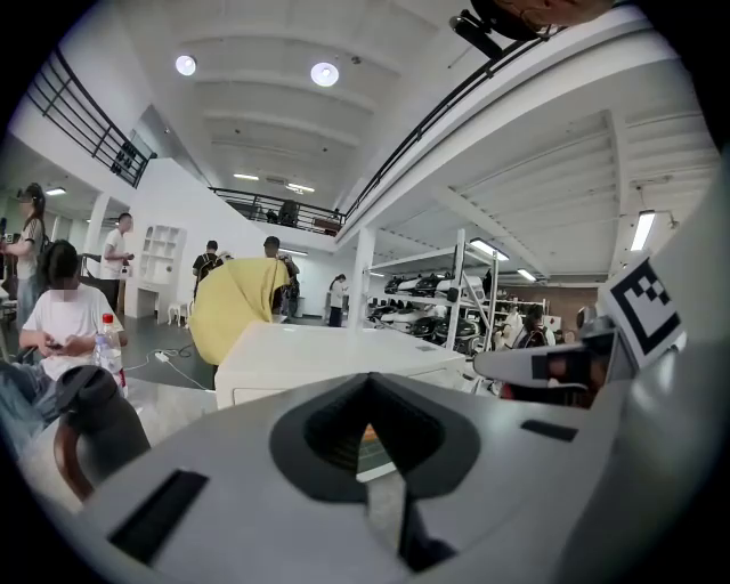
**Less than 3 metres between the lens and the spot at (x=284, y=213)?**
Nope

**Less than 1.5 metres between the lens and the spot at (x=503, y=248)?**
Nope

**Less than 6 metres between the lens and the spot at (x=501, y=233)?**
Yep

